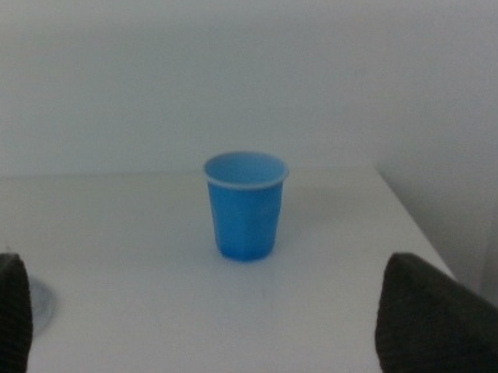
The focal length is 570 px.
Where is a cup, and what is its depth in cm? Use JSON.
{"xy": [252, 192], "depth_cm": 44.4}
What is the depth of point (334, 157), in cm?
65.4
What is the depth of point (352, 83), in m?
0.622
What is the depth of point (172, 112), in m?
0.636
